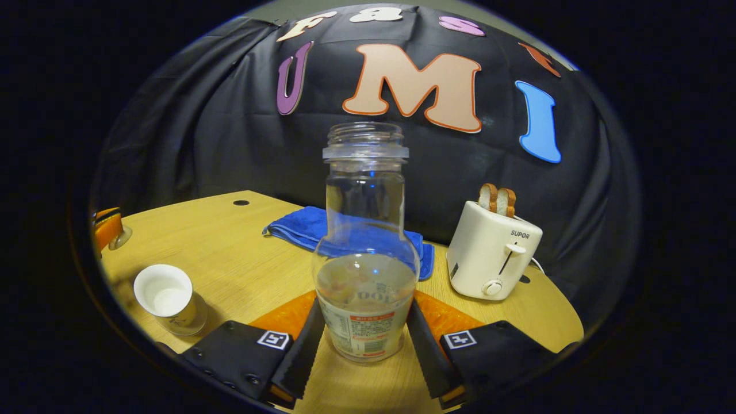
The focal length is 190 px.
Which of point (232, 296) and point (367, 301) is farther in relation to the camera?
point (232, 296)

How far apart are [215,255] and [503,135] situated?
706mm

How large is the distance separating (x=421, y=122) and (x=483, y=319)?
49.4cm

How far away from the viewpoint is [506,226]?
0.206m

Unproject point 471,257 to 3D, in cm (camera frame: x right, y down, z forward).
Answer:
(16.3, 8.2, 24.8)

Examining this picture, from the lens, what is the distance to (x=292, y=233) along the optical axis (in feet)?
1.245

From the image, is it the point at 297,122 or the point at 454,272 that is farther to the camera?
the point at 297,122

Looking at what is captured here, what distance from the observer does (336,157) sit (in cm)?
7.9

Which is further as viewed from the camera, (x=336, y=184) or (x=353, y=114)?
(x=353, y=114)

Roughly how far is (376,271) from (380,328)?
0.041m

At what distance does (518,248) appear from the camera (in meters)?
0.196

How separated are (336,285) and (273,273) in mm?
227

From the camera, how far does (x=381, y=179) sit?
0.255ft

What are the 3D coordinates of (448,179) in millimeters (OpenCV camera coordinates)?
(203, -93, 422)

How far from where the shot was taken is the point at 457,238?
1.169 ft

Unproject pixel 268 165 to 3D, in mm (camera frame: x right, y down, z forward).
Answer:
(-369, -197, 593)

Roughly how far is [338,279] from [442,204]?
42.4cm

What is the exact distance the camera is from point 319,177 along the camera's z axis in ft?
1.784

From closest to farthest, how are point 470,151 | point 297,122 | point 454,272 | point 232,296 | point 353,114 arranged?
point 232,296, point 454,272, point 470,151, point 353,114, point 297,122

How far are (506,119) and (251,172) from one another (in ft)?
2.979

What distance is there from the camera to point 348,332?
83 mm

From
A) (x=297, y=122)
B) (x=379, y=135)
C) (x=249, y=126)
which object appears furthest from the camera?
(x=249, y=126)

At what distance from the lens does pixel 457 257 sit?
0.988ft
